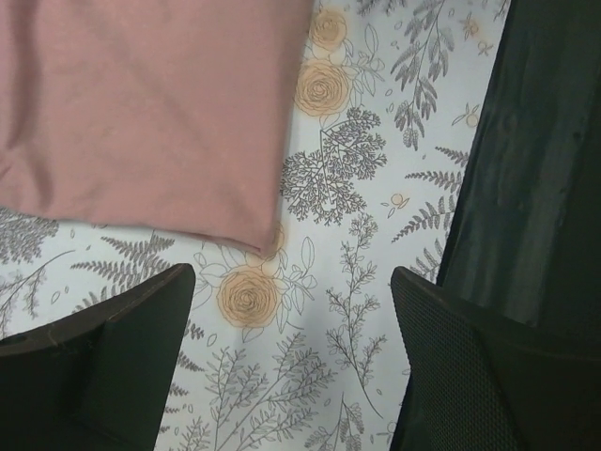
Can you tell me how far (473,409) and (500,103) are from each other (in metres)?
0.225

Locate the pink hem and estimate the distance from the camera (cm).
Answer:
(141, 103), 23.9 cm

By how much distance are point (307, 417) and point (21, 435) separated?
20.0 cm

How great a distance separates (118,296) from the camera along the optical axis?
0.346 feet

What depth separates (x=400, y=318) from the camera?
0.454 feet

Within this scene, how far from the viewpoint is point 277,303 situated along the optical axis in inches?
9.38

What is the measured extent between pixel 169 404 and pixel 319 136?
0.656ft

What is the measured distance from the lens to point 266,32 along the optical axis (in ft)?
0.776

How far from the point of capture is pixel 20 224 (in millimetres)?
246

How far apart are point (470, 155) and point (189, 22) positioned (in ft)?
0.667

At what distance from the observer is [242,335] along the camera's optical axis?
0.780ft

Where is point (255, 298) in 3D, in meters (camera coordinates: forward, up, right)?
(0.239, -0.045, -0.024)

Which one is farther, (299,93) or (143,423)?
(299,93)

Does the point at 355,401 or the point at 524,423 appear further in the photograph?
the point at 355,401

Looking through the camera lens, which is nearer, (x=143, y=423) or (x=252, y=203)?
(x=143, y=423)

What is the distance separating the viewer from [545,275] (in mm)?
234

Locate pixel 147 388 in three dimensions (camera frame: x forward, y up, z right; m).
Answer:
(0.106, -0.046, -0.042)

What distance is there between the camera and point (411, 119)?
0.243m
